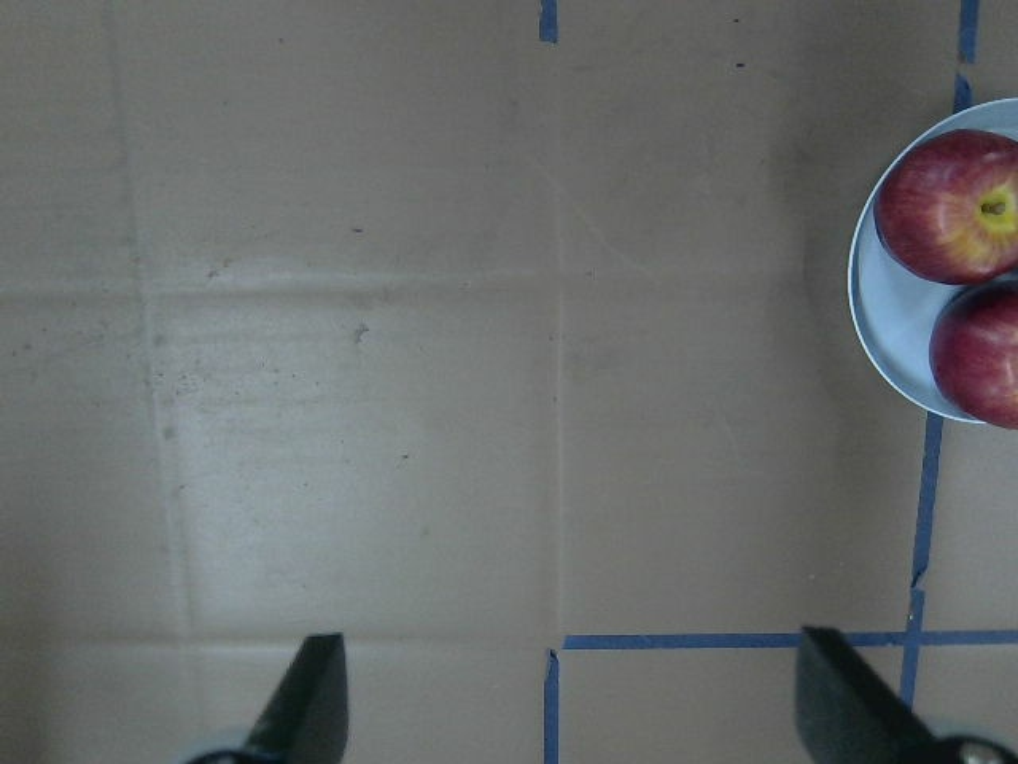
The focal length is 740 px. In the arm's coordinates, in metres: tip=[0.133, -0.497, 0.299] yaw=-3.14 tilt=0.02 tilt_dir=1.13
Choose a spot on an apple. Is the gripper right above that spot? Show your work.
Apple: pixel (945, 214)
Going straight down, the gripper lands at: (540, 416)
Gap right in the picture ≈ 0.201 m
Gap up in the picture ≈ 0.112 m
Picture right, in the arm's axes = (cos(yaw), sin(yaw)) = (cos(-3.14), sin(-3.14)) = (-1.000, -0.002)
Picture up, in the arm's axes = (-sin(yaw), cos(yaw)) = (0.002, -1.000)
Move = gap right * picture right + gap up * picture up = 0.201 * (-1.000, -0.002) + 0.112 * (0.002, -1.000) = (-0.201, -0.112) m
Target = tip + move = (0.133, -0.497) + (-0.201, -0.112) = (-0.068, -0.609) m
Length of the move = sqrt((-0.201)^2 + (-0.112)^2) = 0.230 m
Lined up (within 0.02 m)? 0.230 >= 0.02, so no
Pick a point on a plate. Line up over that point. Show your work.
Plate: pixel (896, 306)
Going straight down, the gripper lands at: (540, 416)
Gap right in the picture ≈ 0.210 m
Gap up in the picture ≈ 0.065 m
Picture right, in the arm's axes = (cos(yaw), sin(yaw)) = (cos(-3.14), sin(-3.14)) = (-1.000, -0.002)
Picture up, in the arm's axes = (-sin(yaw), cos(yaw)) = (0.002, -1.000)
Move = gap right * picture right + gap up * picture up = 0.210 * (-1.000, -0.002) + 0.065 * (0.002, -1.000) = (-0.210, -0.065) m
Target = tip + move = (0.133, -0.497) + (-0.210, -0.065) = (-0.077, -0.562) m
Length of the move = sqrt((-0.210)^2 + (-0.065)^2) = 0.220 m
Lined up before moving (within 0.02 m)? 0.220 >= 0.02, so no
